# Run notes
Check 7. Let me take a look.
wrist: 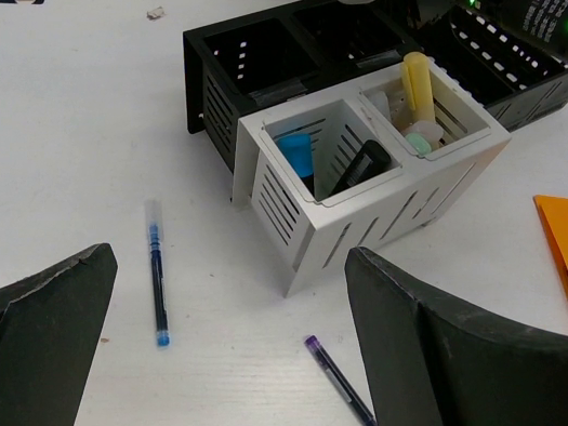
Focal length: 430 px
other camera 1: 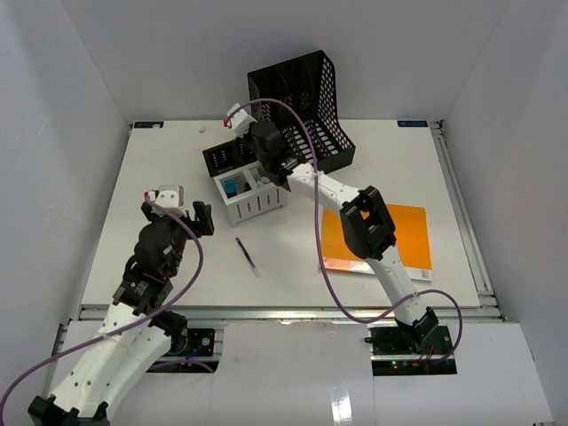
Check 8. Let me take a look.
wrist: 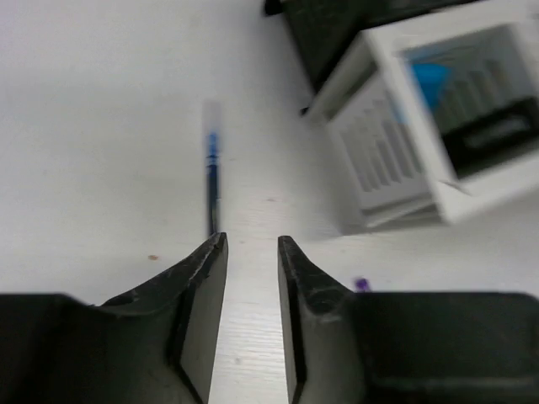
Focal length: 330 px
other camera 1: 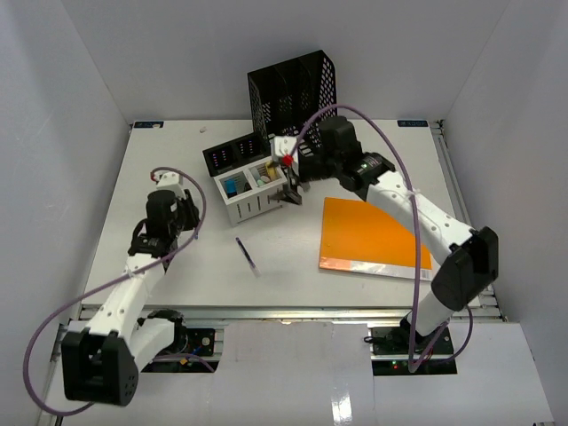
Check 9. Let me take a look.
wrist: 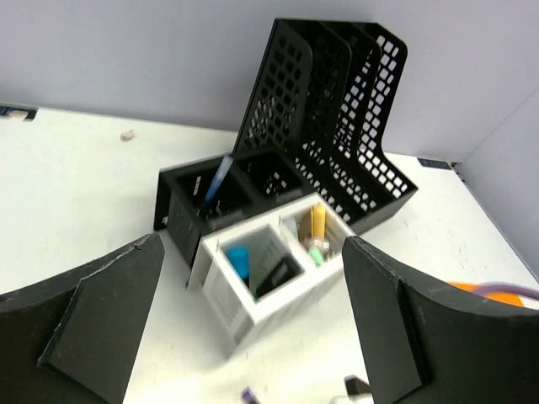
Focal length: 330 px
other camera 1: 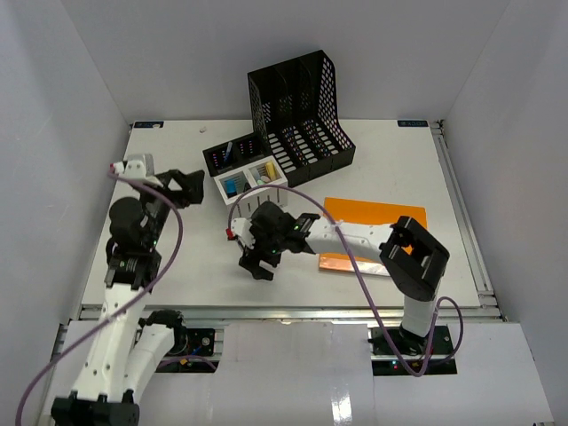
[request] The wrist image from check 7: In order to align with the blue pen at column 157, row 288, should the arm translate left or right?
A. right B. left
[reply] B. left
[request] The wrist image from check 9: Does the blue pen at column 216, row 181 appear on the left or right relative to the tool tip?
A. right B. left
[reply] B. left
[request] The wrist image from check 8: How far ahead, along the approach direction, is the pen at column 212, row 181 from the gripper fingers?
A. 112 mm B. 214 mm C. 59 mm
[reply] A. 112 mm
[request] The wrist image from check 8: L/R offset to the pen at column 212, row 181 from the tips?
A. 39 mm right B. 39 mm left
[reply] B. 39 mm left
